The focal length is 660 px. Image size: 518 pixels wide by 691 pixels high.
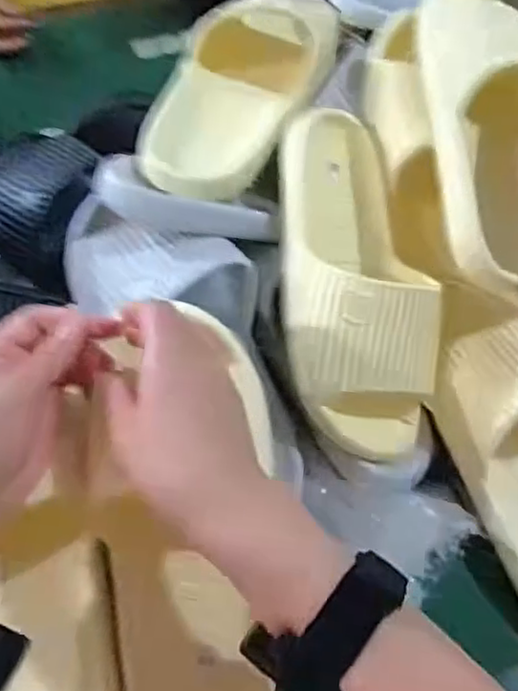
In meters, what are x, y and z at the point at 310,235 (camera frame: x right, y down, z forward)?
(0.035, -0.075, 0.450)

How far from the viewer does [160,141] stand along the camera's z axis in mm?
467

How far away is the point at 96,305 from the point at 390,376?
21.2 centimetres

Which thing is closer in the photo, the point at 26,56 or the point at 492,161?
the point at 492,161

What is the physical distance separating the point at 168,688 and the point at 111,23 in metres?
0.776

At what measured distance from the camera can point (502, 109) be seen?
444 millimetres

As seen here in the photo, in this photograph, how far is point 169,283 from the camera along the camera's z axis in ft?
1.446

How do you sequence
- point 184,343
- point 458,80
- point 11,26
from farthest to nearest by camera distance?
point 11,26 → point 458,80 → point 184,343

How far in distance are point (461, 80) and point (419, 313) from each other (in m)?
0.157

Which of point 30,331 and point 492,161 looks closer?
point 30,331

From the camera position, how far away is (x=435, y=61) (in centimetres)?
45.0

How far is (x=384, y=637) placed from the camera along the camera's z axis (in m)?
0.264

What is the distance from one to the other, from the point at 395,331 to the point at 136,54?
1.882 feet

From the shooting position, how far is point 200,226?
1.522ft

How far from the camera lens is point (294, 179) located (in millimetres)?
466

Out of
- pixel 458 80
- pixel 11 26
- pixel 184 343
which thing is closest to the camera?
pixel 184 343

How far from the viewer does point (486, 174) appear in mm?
461

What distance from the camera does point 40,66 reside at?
2.711ft

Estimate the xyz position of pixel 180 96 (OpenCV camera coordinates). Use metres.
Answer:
(-0.058, -0.185, 0.490)

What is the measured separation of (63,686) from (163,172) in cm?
32.9

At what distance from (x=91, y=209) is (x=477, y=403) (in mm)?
311

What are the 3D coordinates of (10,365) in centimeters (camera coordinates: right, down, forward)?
(-13.3, 1.1, 35.5)
